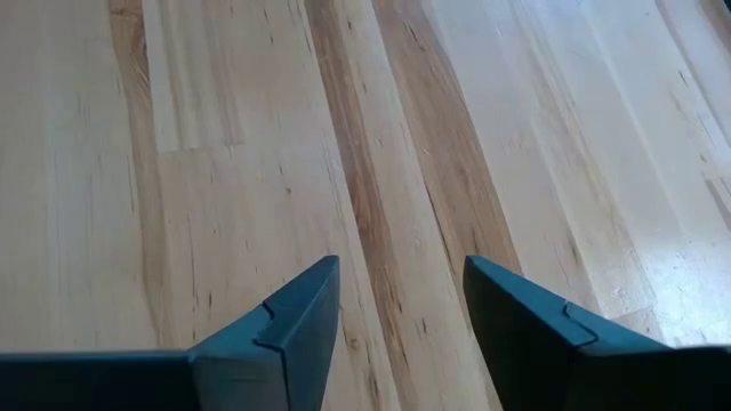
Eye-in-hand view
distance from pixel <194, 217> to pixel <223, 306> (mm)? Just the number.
44
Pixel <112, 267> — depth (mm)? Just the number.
158
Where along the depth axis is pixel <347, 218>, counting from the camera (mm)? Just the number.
192
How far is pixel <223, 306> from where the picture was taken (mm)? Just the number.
165
